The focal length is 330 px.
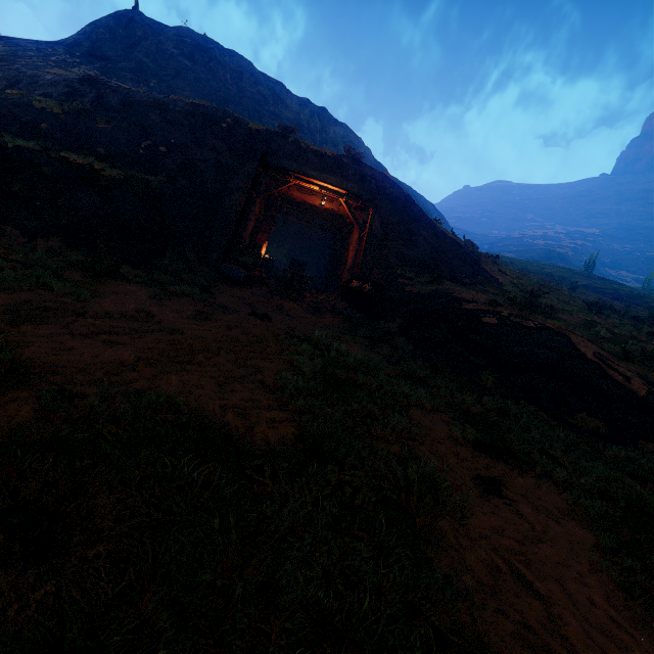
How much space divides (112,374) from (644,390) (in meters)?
10.4

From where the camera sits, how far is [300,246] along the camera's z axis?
29.0 m

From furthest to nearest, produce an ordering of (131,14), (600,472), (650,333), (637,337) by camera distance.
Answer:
(131,14)
(650,333)
(637,337)
(600,472)

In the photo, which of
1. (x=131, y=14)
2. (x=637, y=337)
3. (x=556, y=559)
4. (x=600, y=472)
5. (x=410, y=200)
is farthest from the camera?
(x=131, y=14)

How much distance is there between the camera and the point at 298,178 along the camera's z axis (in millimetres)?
12820

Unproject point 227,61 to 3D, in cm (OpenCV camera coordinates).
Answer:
(-1116, -2970, 3662)

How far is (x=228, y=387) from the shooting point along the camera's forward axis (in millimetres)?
4008

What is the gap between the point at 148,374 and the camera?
374cm

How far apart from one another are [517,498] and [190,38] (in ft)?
161

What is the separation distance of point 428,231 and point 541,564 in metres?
16.5

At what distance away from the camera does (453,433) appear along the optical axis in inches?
191

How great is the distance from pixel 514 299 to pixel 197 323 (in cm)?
985

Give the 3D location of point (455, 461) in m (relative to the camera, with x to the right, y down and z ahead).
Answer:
(1.59, 1.66, 4.05)

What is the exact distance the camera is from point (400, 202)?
17.3 m

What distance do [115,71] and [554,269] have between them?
192 feet

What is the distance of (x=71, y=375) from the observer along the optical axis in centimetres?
322

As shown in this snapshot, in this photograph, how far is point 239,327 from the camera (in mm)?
7059

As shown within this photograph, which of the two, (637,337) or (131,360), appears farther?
(637,337)

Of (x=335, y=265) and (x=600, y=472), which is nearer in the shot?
(x=600, y=472)

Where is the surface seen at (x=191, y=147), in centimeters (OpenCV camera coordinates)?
(-638, -845, 1541)

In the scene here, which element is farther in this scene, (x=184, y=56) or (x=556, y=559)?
(x=184, y=56)

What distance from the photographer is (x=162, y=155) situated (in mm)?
14281

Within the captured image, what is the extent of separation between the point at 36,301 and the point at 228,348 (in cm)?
283
